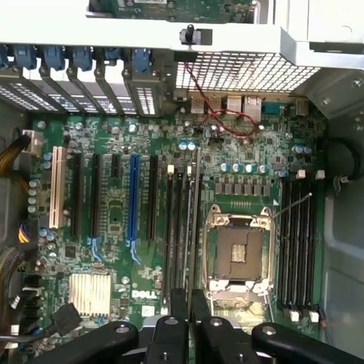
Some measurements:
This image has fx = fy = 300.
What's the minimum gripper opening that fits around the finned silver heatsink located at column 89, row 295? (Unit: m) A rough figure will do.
About 0.04 metres.
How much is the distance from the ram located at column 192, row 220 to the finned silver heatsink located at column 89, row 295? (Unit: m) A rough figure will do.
About 0.13 metres.
